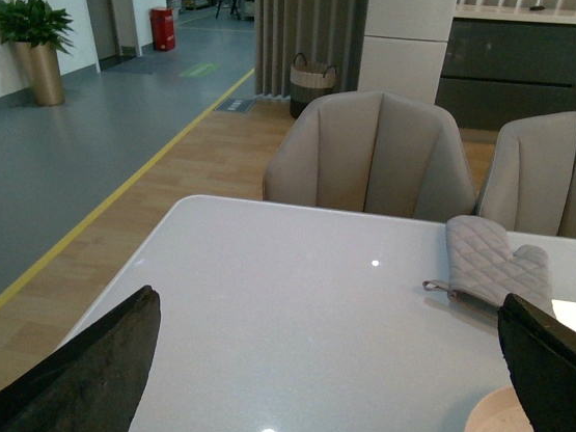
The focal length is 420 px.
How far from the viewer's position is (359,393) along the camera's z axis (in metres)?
0.465

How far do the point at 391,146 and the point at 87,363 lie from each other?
0.859 meters

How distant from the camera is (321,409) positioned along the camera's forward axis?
1.461 feet

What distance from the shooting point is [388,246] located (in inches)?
28.55

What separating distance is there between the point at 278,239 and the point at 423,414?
38.2 cm

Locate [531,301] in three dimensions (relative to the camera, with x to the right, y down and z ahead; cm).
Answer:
(33.5, 11.8, 56.3)

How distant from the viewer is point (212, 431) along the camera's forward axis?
0.421m

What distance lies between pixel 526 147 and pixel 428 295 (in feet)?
1.465

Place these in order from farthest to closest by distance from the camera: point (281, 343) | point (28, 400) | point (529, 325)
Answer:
point (281, 343) → point (529, 325) → point (28, 400)

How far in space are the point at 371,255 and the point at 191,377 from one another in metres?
0.355

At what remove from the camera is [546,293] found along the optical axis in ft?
1.912

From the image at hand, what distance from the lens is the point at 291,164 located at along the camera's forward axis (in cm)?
89.0

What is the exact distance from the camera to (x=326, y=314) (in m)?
0.576

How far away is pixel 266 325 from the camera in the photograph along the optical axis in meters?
0.555

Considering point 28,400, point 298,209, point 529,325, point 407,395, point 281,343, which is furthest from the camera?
point 298,209

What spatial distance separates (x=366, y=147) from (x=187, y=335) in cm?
54.8

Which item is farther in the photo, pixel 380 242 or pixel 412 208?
pixel 412 208

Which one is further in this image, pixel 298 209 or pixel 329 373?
pixel 298 209

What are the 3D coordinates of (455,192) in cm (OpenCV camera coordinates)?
(34.2, -4.8, 84.5)

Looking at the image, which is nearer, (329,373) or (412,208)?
(329,373)

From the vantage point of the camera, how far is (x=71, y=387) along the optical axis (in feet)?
0.220

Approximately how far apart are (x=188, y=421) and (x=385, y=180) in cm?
63.9

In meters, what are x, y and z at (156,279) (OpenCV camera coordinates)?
(-0.202, 0.098, 0.634)
